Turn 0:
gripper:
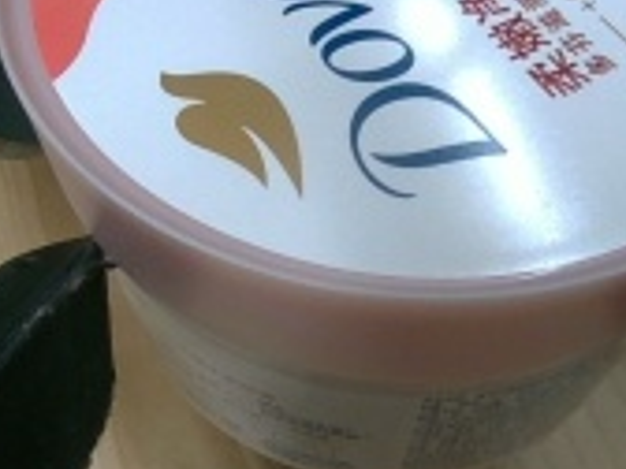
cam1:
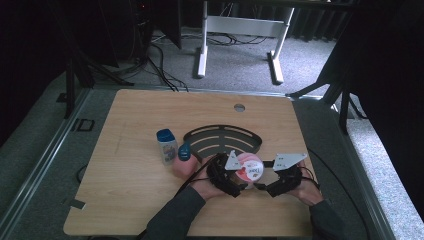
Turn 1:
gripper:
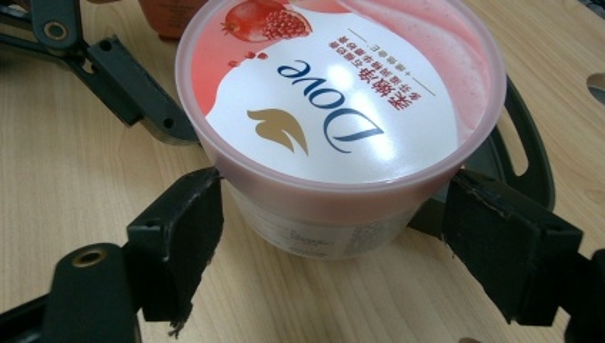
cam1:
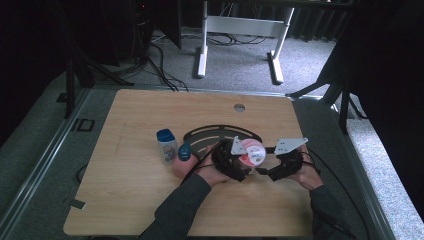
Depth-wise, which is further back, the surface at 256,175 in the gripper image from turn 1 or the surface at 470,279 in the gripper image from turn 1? surface at 470,279 in the gripper image from turn 1
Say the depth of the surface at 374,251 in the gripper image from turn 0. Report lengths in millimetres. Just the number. 65
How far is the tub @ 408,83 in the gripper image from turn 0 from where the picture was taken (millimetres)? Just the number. 73
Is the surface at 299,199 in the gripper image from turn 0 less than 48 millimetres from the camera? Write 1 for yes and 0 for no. 0
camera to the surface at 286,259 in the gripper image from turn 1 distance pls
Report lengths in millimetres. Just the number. 181
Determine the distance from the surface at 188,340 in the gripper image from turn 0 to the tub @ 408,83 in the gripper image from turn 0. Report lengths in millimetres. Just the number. 36
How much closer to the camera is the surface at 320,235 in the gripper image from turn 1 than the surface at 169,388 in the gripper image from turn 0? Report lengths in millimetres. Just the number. 92
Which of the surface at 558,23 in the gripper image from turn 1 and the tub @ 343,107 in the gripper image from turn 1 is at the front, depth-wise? tub @ 343,107 in the gripper image from turn 1
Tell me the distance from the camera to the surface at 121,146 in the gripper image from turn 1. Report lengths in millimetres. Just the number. 211
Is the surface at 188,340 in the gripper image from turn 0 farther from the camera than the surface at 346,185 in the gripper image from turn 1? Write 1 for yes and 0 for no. 1
